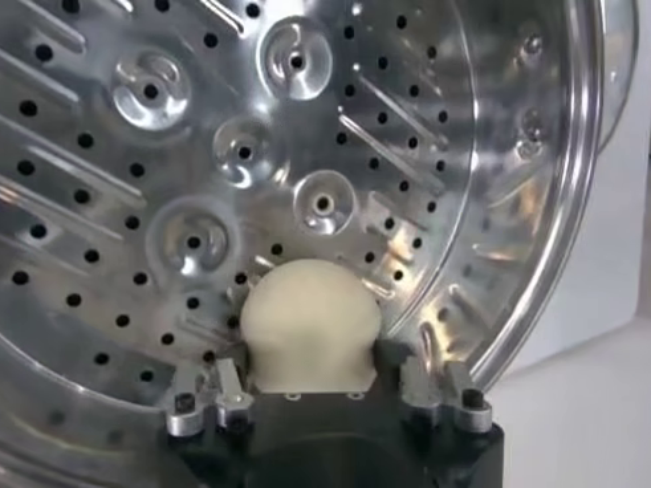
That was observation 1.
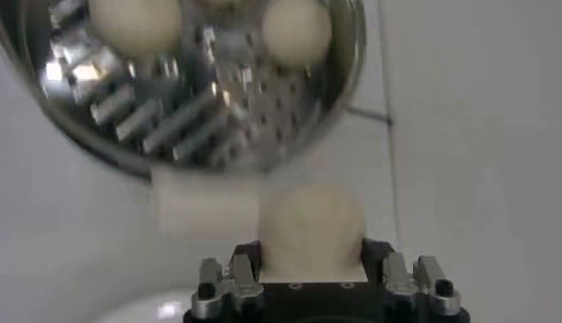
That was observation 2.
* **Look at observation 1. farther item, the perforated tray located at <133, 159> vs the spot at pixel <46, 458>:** perforated tray located at <133, 159>
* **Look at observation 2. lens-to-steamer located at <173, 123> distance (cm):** 34.0
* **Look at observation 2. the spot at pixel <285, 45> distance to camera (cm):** 37.0
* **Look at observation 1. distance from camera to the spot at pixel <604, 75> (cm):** 20.2
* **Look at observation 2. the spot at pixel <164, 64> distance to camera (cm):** 34.5
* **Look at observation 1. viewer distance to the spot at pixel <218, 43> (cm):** 20.0
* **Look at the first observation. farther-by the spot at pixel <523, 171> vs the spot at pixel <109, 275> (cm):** 3.2
